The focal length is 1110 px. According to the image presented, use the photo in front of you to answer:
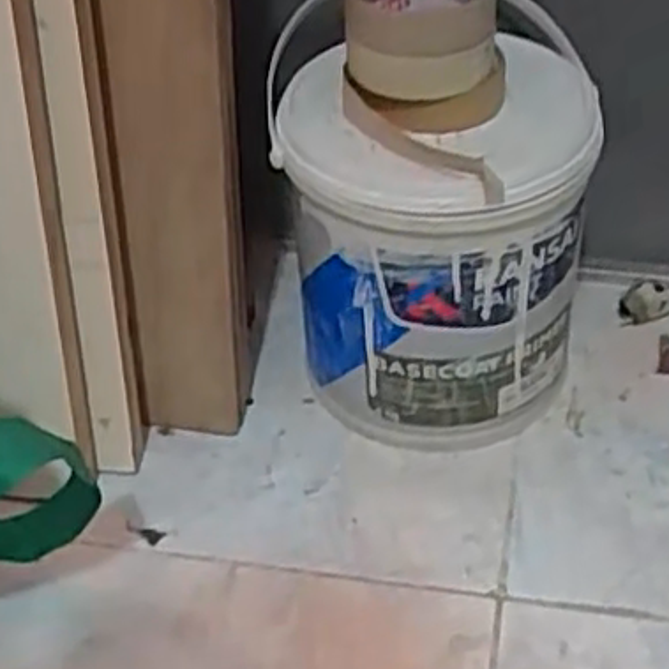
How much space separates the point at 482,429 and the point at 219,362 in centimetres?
16.7

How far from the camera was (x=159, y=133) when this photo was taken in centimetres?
56.3

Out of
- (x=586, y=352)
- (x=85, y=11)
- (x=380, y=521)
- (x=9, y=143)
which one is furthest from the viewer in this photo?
(x=586, y=352)

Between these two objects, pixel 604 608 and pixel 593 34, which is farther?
pixel 593 34

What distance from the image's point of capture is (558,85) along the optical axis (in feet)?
1.97

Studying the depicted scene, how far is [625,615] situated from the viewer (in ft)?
1.96

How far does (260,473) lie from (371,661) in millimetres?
145

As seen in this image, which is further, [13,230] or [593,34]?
[593,34]

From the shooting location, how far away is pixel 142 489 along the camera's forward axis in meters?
0.69

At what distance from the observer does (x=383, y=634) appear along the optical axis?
0.60 m

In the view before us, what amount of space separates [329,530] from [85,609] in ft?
0.47

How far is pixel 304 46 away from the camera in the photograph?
2.125ft

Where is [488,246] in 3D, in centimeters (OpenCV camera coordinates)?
(8.0, -4.6, 57.6)

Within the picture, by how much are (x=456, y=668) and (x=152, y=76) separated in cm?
33.9

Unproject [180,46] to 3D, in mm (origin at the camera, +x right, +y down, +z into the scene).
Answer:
(-72, -135, 527)

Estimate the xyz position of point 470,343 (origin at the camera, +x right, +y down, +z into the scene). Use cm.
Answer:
(7.7, 0.5, 62.5)

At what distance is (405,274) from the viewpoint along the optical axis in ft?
1.94

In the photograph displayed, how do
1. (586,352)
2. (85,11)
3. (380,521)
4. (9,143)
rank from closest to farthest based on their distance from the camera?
(85,11) → (9,143) → (380,521) → (586,352)

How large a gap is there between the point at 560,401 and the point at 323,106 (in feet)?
0.79

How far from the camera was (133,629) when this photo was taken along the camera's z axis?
0.61 m

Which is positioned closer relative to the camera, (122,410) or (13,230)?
(13,230)

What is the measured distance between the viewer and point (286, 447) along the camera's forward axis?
703 mm
